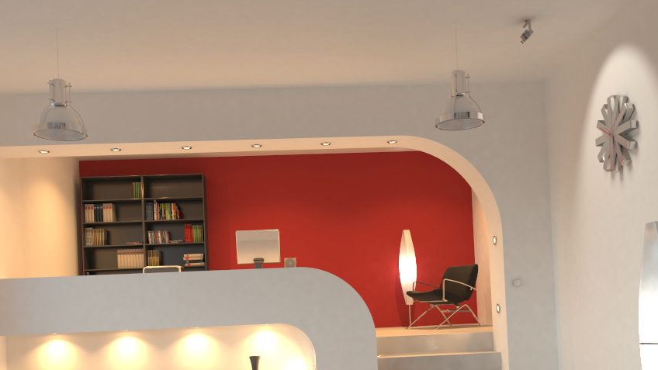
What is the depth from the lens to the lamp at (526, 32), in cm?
533.7
